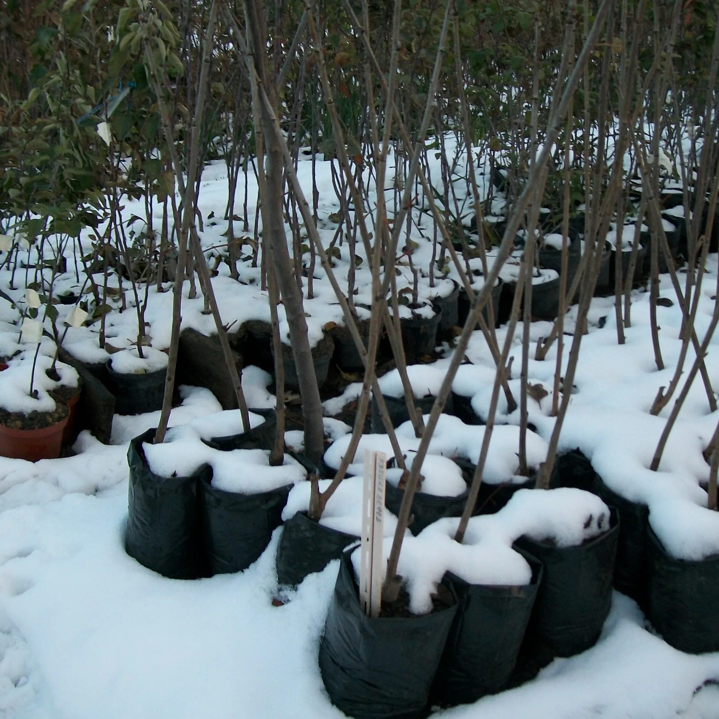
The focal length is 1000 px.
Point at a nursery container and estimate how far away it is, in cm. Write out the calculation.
Pixel: (572, 591)
Endpoints: (555, 655), (611, 509)
Span in the image = √((611 − 555)² + (655 − 509)²) = 156 px
True span ≈ 29.1 cm
Depth = focal length × true span / span in the image = 1000 × 29.1 / 156 = 186.5 cm
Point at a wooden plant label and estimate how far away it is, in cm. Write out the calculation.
Pixel: (372, 532)
Endpoints: (370, 614), (376, 452)
Span in the image = √((376 − 370)² + (614 − 452)²) = 162 px
True span ≈ 25.9 cm
Depth = focal length × true span / span in the image = 1000 × 25.9 / 162 = 159.9 cm
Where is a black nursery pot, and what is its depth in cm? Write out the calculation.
Pixel: (483, 637)
Endpoints: (451, 704), (527, 554)
Span in the image = √((527 − 451)² + (704 − 554)²) = 168 px
True span ≈ 29.5 cm
Depth = focal length × true span / span in the image = 1000 × 29.5 / 168 = 175.6 cm
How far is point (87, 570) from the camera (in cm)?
202.6
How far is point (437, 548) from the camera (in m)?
1.77
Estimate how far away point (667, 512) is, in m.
1.89
